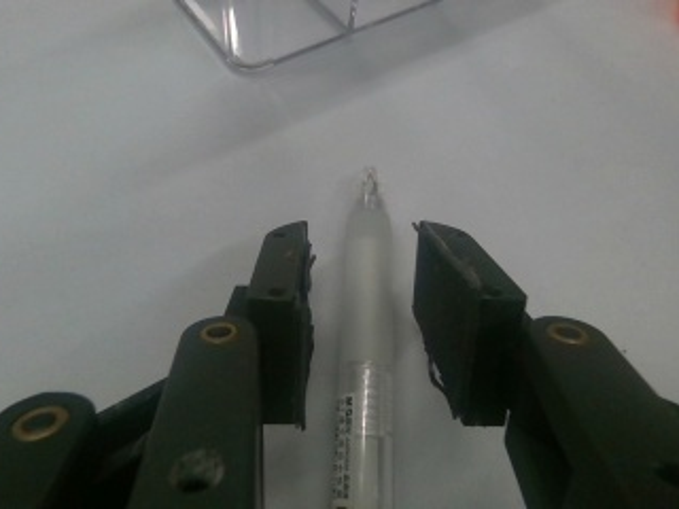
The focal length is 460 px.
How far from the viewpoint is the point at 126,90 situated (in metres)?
0.138

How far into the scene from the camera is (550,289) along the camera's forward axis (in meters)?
0.121

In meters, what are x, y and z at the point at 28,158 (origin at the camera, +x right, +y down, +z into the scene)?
(-0.086, -0.027, 0.122)

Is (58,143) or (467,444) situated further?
(58,143)

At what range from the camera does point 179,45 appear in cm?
15.0

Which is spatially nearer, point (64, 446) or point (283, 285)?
point (64, 446)

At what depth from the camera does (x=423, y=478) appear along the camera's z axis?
0.096 metres

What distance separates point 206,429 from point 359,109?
11.5 cm

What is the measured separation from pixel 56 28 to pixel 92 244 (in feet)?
0.290

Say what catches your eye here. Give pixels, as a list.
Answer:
- clear pen (366, 350)

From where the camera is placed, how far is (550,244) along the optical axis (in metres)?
0.128

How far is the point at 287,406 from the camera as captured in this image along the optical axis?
7.8 cm

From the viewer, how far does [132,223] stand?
0.116 meters

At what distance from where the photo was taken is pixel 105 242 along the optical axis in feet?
0.370

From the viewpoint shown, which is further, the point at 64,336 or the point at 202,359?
the point at 64,336

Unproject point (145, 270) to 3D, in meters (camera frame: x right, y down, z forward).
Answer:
(-0.048, 0.004, 0.111)

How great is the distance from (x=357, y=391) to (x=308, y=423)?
0.014 metres

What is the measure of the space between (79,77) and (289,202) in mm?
81
